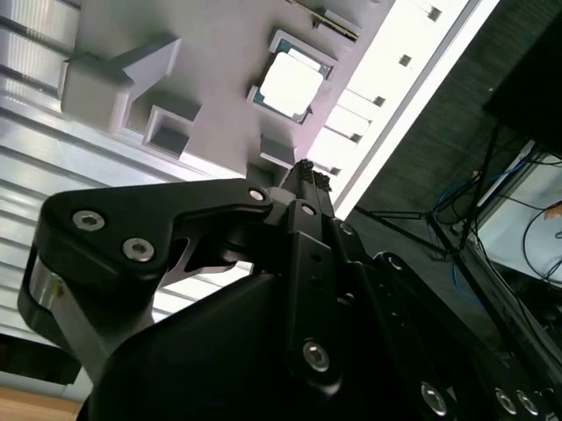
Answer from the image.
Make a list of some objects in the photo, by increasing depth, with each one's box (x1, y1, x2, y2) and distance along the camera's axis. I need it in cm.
gray fixture board: [76, 0, 393, 174]; 28.8 cm
white square block: [260, 53, 323, 118]; 28.9 cm
black metal stand: [355, 125, 562, 419]; 95.9 cm
black monitor: [485, 12, 562, 153]; 104.5 cm

